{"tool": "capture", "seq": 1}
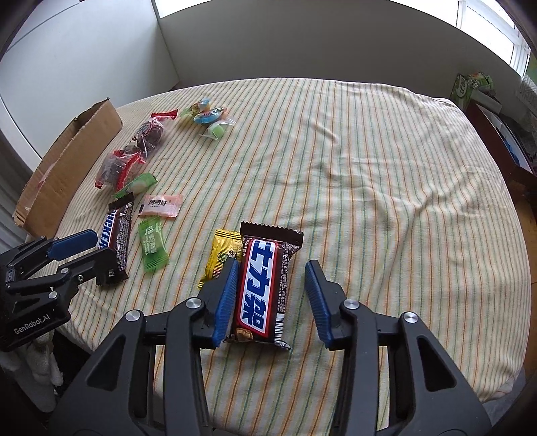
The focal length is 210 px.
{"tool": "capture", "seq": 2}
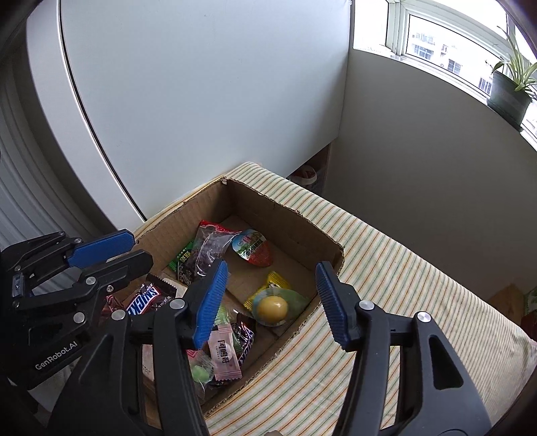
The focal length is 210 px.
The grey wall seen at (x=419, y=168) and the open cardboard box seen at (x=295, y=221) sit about 21.2 inches from each other.
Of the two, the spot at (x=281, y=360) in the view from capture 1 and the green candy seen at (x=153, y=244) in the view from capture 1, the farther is the green candy seen at (x=153, y=244) in the view from capture 1.
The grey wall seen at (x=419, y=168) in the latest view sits 19.5 inches from the camera.
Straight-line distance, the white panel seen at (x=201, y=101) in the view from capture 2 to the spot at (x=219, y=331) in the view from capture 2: 10.6 inches.
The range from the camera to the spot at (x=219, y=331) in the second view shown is 5.8 inches.
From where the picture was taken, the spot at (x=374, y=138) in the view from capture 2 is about 22.0 inches away.
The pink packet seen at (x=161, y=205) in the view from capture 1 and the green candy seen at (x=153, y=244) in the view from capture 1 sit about 1.5 inches from each other.
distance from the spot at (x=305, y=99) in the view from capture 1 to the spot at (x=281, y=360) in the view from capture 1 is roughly 10.9 inches
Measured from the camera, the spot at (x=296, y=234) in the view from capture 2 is 8.4 inches away.
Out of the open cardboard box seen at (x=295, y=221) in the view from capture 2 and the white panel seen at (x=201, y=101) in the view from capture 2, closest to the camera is the open cardboard box.
